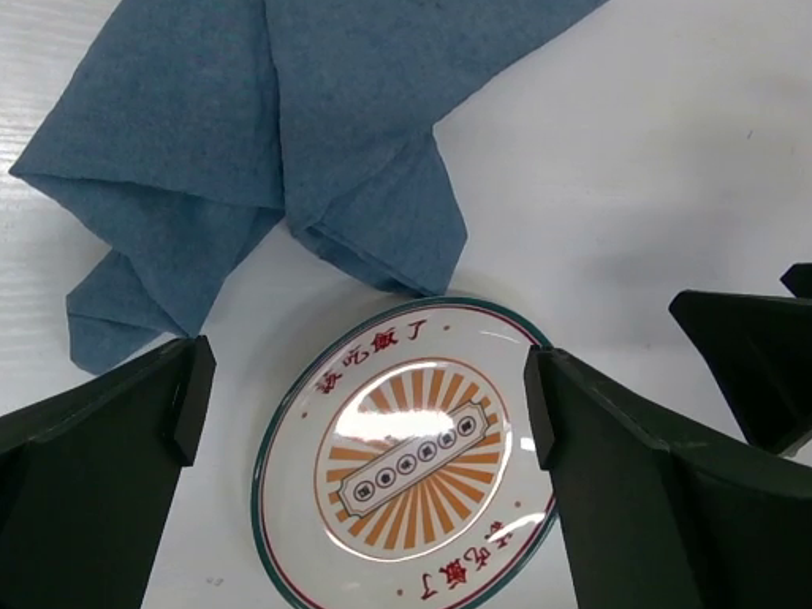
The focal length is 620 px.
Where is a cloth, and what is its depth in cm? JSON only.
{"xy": [274, 71], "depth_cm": 25.4}
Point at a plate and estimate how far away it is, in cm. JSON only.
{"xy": [401, 494], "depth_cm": 35.7}
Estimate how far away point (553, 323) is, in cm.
38.4
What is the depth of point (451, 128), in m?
0.330
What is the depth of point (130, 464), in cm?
11.3
